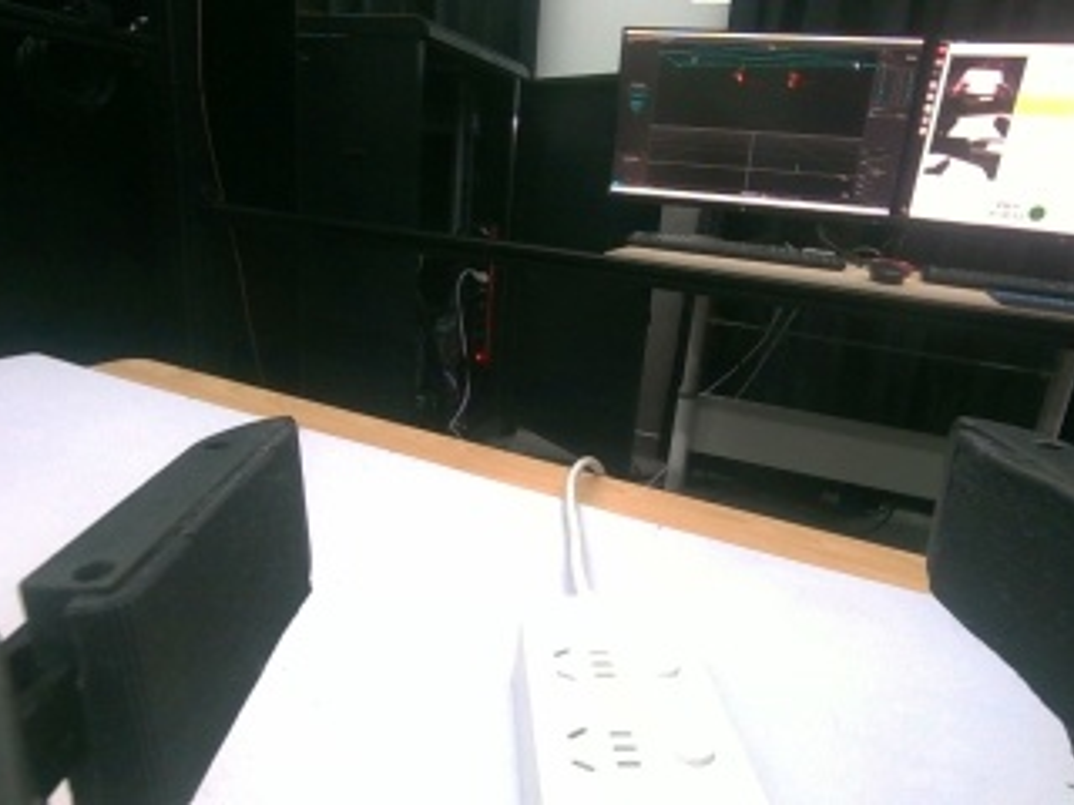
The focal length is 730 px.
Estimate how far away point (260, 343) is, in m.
1.66
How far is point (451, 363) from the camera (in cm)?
221.5
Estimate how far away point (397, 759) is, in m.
0.26
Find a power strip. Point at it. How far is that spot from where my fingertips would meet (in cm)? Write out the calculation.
Where the fingertips would meet: at (593, 444), depth ≈ 11.2 cm
Power strip: at (629, 739), depth ≈ 23.6 cm
Ahead = object depth - fingertip depth = 23.6 - 11.2 = 12.4 cm
Right of the fingertips ≈ 2.1 cm
Down from the fingertips ≈ 10.3 cm
Total distance = sqrt(ahead^2 + right^2 + down^2) = sqrt(12.4^2 + 2.1^2 + 10.3^2) = 16.3 cm
